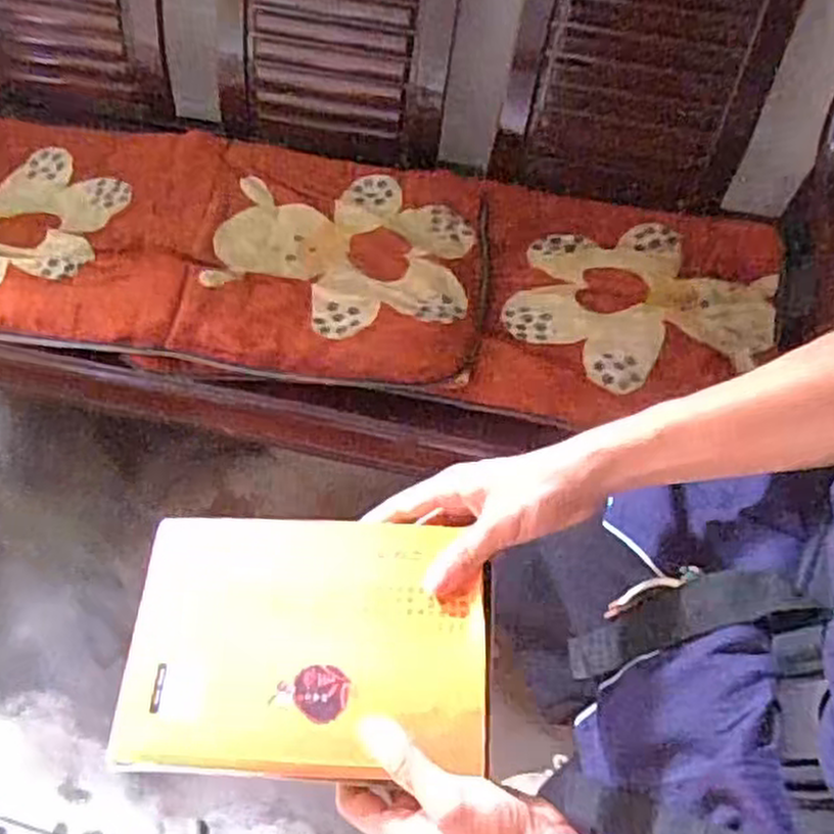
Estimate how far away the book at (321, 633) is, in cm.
47.8
